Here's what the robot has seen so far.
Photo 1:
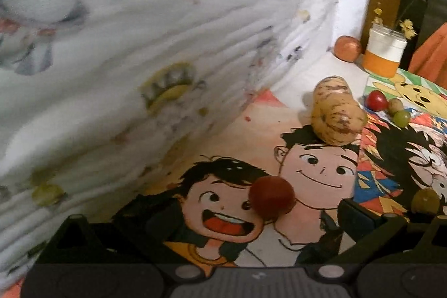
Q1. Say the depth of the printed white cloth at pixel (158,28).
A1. Approx. 95mm.

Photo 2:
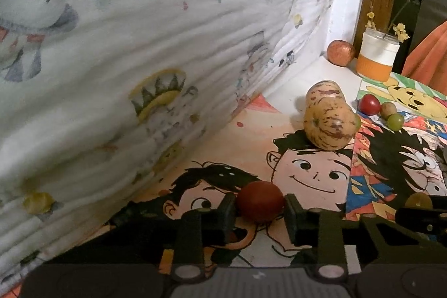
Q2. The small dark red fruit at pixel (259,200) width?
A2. Approx. 32mm.

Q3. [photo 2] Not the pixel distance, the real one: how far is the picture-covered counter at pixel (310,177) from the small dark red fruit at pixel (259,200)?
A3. Approx. 76mm.

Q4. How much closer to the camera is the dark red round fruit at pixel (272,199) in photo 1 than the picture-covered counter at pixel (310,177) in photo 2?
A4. 55mm.

